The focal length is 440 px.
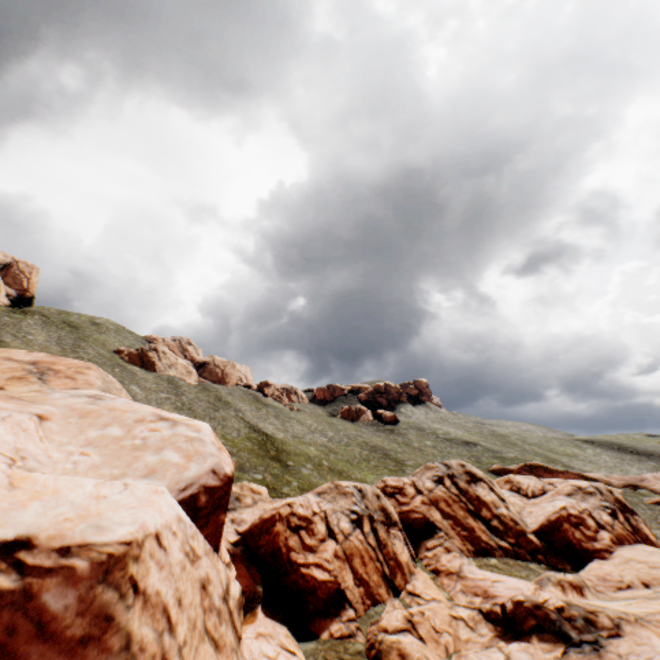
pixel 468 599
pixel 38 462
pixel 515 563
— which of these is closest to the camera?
pixel 38 462

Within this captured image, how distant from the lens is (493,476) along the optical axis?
71343 millimetres

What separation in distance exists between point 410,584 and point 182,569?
31.7 m

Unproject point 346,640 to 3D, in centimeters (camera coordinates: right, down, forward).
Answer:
(95, 1937, 2922)

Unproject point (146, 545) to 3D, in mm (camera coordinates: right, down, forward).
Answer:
(-3553, 4144, 8719)

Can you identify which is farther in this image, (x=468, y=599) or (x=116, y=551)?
(x=468, y=599)

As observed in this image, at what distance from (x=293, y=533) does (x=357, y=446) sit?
44377mm

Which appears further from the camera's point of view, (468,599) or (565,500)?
(565,500)

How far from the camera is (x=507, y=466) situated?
239ft

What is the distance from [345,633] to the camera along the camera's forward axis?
29597mm

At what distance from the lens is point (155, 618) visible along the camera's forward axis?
8173mm

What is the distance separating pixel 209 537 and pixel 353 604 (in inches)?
815

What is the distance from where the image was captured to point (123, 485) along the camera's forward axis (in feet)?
32.8

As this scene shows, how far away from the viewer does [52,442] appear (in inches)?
578

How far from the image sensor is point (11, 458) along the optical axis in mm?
11684

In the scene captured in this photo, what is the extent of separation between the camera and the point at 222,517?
15.8m

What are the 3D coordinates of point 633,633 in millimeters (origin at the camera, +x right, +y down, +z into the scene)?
(18953, 18906, 29678)

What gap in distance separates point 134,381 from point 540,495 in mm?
64850

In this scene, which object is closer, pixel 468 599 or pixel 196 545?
pixel 196 545

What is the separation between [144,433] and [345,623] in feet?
72.2

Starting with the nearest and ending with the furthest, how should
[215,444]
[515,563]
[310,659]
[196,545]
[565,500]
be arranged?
[196,545]
[215,444]
[310,659]
[515,563]
[565,500]

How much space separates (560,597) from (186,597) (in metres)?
33.4

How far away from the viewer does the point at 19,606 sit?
6.88 m
